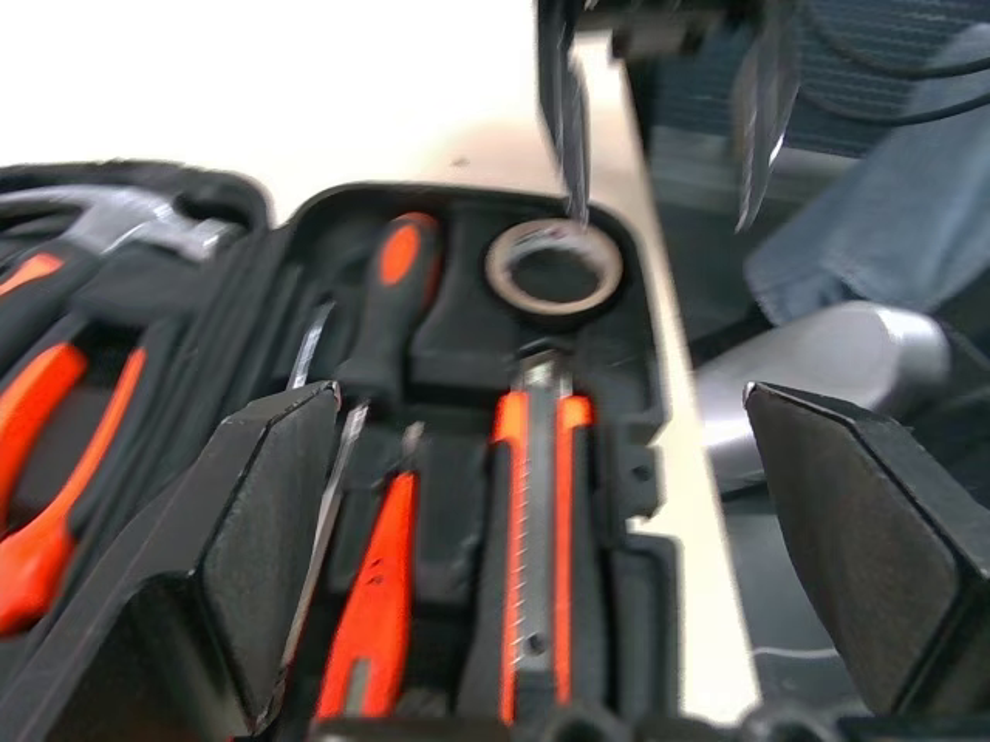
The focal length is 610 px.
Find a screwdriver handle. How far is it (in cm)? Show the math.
Location: (404, 271)
Edge pixels: (364, 298), (422, 316)
Size in the image = √((422 - 364)² + (316 - 298)²) = 61 px
Physical size ≈ 2.2 cm
Depth = focal length × physical size / size in the image = 610 × 2.2 / 61 = 22.0 cm
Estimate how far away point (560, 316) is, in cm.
21.9
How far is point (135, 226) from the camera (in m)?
0.242
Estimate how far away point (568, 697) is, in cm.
14.6
